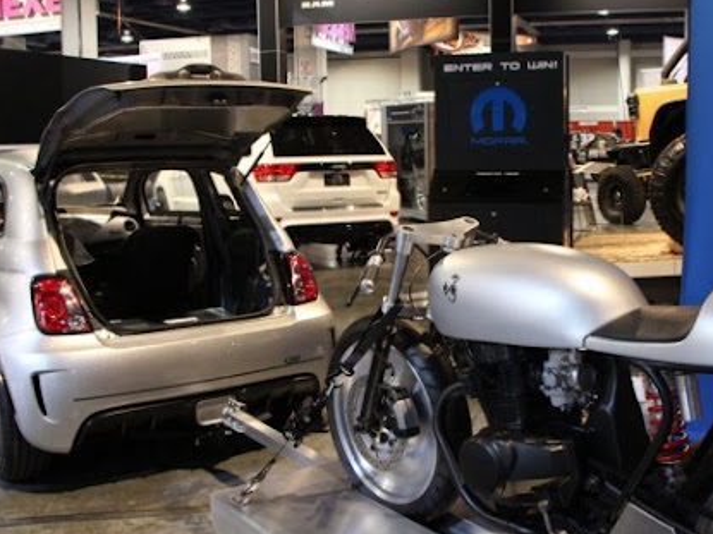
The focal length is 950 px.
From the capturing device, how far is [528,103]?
5.88 m

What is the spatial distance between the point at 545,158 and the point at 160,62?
14354mm

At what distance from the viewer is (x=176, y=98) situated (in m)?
3.57

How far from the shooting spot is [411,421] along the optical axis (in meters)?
2.83

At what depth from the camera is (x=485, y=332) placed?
7.32 ft

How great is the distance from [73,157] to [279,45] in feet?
20.4

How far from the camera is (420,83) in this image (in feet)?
95.2

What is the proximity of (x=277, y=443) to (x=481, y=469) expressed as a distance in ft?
4.16

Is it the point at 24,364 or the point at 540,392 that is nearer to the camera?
the point at 540,392

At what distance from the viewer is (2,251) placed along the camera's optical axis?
4.06 metres

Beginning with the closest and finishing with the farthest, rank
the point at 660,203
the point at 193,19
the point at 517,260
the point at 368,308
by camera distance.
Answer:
1. the point at 517,260
2. the point at 660,203
3. the point at 368,308
4. the point at 193,19

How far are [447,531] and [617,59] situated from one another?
30222 mm

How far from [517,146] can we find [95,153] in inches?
110

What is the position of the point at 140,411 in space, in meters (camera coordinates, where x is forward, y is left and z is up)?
(3.84, 0.86, -0.58)

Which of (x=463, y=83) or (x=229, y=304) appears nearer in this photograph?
(x=229, y=304)

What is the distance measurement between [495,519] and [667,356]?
0.67 meters

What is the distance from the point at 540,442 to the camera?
215 centimetres

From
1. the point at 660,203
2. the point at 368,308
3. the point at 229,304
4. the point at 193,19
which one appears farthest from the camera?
the point at 193,19

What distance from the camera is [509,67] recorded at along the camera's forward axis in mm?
5870

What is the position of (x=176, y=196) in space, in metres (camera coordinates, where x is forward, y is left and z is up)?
(9.08, 1.70, 0.66)

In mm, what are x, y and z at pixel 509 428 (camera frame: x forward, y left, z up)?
(2285, -369, -389)

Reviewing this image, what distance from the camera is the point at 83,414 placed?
148 inches

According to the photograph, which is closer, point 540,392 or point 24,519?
point 540,392
